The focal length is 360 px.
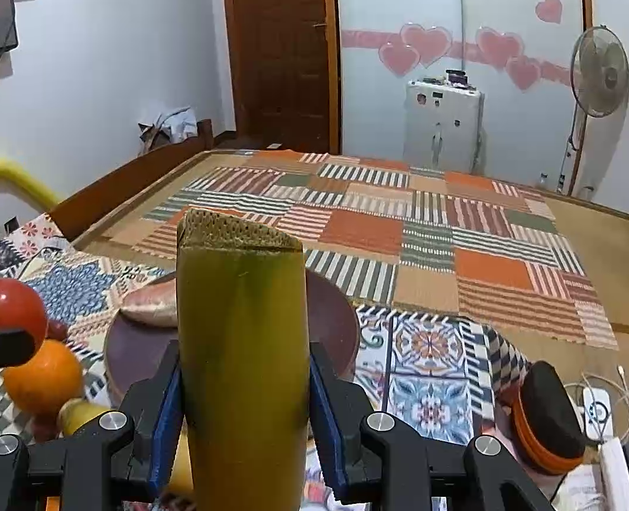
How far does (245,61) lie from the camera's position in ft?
8.20

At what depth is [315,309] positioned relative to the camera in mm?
300

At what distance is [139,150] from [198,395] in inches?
81.65

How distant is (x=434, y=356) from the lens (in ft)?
0.91

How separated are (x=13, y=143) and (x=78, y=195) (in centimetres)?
66.3

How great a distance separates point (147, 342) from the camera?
26.1cm

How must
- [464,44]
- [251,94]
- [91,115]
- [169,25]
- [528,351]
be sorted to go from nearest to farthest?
[528,351] < [91,115] < [464,44] < [169,25] < [251,94]

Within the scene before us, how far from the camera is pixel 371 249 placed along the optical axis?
771 millimetres

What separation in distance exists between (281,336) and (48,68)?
1.68m

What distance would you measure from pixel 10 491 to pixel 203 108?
2.76 meters

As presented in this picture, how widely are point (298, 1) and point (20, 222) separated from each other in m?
2.28

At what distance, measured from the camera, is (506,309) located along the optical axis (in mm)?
616

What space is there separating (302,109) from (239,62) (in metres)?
0.62

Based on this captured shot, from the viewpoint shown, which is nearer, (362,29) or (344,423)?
(344,423)

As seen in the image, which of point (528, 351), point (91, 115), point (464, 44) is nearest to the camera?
point (528, 351)

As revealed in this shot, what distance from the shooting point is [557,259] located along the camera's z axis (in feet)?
2.53

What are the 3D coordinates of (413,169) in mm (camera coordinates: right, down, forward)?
(353, -295, 1225)

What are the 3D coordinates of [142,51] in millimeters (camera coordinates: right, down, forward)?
(-912, -1172, 1666)

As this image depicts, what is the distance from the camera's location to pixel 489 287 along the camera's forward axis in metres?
0.67

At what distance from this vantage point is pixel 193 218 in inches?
3.44

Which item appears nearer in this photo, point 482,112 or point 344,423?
point 344,423

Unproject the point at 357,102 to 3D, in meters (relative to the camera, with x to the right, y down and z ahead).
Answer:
(0.275, -0.867, 1.959)

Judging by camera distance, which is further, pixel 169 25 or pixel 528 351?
pixel 169 25
